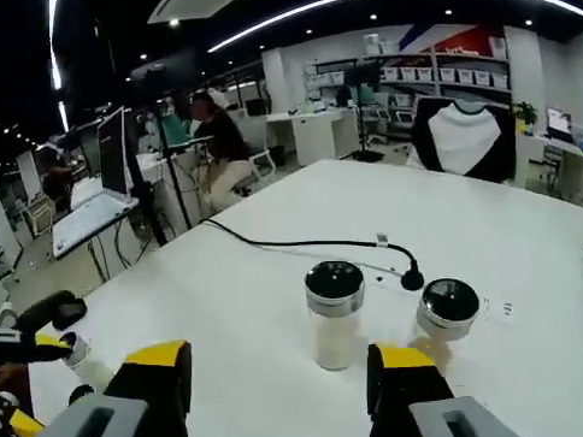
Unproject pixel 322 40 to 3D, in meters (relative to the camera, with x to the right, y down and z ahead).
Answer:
(0.706, -3.840, 4.456)

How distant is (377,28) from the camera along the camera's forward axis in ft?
12.300

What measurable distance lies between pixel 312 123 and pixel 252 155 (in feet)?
4.817

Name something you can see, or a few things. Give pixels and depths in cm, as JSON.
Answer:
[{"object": "pale-filled bottle", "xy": [334, 314], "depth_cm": 20.8}]

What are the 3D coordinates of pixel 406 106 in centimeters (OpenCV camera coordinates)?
(213.1, -208.0, 402.2)

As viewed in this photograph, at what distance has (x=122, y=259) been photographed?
1.641 metres

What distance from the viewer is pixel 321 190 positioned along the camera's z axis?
743mm

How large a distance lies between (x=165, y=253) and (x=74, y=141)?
13.222ft

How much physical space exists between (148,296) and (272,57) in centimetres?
612.6

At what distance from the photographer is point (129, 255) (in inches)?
67.75

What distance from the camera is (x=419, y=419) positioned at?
0.152 feet

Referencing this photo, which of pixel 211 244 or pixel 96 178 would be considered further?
pixel 96 178

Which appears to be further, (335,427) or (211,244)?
(211,244)

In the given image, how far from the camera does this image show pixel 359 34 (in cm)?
391.0

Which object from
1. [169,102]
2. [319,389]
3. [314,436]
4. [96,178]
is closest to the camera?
[314,436]

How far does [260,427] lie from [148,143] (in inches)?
151.10

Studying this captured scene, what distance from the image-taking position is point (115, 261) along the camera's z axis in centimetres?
163.2

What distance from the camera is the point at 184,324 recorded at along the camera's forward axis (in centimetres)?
34.2
